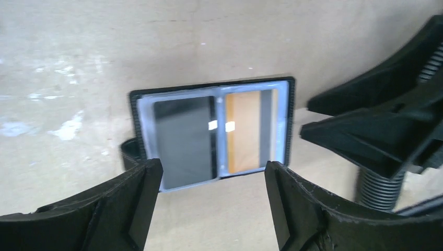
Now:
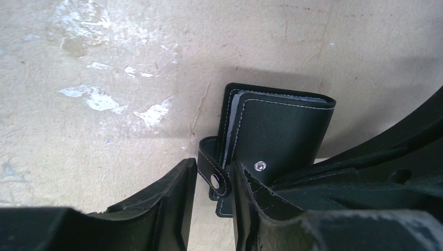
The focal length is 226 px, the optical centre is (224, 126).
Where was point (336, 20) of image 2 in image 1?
[200, 25]
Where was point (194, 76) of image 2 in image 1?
[94, 90]
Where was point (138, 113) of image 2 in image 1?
[52, 131]
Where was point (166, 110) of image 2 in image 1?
[79, 124]
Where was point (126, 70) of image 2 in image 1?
[30, 96]
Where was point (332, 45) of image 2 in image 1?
[203, 45]
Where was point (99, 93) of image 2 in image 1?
[10, 121]
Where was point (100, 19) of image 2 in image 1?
out of view
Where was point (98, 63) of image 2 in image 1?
[0, 95]
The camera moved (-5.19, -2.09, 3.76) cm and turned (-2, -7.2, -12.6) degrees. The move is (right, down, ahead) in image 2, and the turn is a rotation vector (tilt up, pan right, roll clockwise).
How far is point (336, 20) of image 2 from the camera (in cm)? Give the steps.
Match in image 1: (200, 25)
Lens distortion: small
Without the rotation = (200, 25) rotated by (2, 7.2, 12.6) degrees = (252, 16)
Shift in x = 252 − 336 = -84 px
Pixels from centre = 252 − 224 = 28 px
Depth = (focal length × move right − pixels from centre × move ahead) ÷ shift = (226 × (-5.19) − 28 × 3.76) ÷ (-84) = (-1172.94 − 105.28) ÷ (-84) = -1278.22 ÷ (-84) = 15.2 cm
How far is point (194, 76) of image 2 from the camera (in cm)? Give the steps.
Match in image 1: (94, 90)
Lens distortion: small
Without the rotation = (94, 90) rotated by (2, 7.2, 12.6) degrees = (139, 61)
Shift in x = 139 − 194 = -55 px
Pixels from centre = 139 − 224 = -85 px
Depth = (focal length × move right − pixels from centre × move ahead) ÷ shift = (226 × (-5.19) − (-85) × 3.76) ÷ (-55) = (-1172.94 − (-319.6)) ÷ (-55) = -853.34 ÷ (-55) = 15.5 cm
